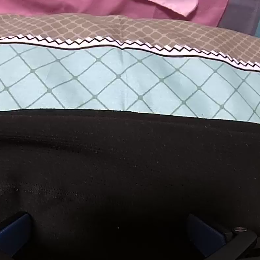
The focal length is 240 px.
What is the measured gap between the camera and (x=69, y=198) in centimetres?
13.8

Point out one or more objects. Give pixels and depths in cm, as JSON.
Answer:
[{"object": "bed", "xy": [87, 77], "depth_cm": 20.5}, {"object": "black pants", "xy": [100, 169], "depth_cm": 14.8}]

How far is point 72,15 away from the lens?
0.260 meters

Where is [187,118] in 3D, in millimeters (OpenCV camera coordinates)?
(45, -9, 188)

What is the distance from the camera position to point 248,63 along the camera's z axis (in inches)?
9.67

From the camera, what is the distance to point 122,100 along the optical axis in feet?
0.649

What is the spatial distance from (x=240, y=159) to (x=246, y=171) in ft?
0.033

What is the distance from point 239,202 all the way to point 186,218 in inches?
1.70

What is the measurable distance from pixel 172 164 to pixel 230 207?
50 millimetres

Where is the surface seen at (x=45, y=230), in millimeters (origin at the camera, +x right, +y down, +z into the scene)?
(-49, 58, 127)

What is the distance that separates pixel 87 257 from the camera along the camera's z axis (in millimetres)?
125

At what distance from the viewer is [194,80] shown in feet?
0.707

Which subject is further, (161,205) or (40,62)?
(40,62)

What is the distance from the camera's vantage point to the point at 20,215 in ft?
0.383

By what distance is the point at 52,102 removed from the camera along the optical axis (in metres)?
0.185

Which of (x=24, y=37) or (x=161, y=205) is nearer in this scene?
(x=161, y=205)

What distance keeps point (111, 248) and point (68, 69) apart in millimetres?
151

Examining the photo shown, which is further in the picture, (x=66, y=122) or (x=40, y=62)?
(x=40, y=62)
